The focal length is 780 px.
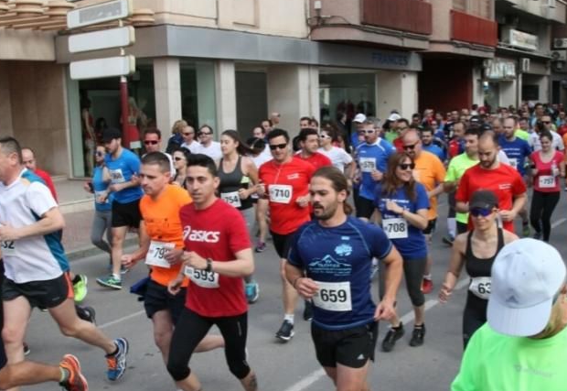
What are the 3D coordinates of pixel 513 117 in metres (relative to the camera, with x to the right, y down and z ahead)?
(3.40, -1.15, 11.88)

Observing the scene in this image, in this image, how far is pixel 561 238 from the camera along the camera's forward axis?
40.5 feet

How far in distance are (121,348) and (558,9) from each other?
44985mm

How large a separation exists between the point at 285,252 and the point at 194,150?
18.2 feet

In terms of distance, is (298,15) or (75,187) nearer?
(75,187)

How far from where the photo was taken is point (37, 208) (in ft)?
17.7

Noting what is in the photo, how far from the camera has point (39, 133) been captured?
21288mm

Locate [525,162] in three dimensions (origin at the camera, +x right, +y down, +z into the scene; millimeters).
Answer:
(3608, -486, 11969)

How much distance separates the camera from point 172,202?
18.4 ft

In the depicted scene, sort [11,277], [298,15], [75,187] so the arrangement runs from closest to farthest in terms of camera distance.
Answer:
[11,277]
[75,187]
[298,15]

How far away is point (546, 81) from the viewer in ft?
159

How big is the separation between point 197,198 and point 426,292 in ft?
14.7

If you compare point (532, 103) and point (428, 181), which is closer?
point (428, 181)

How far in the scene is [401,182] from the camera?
700 cm

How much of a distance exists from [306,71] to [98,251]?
43.7ft

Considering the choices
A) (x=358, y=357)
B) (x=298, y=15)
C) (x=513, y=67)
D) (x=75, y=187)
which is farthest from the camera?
(x=513, y=67)

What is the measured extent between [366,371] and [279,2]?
19482 millimetres

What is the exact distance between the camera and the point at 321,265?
4405 mm

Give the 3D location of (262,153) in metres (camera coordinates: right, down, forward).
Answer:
(-0.33, -0.65, 12.09)

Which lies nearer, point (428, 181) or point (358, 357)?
point (358, 357)

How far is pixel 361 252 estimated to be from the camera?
4.42 metres

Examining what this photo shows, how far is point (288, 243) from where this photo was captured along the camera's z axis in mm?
7882

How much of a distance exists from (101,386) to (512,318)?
4462 millimetres
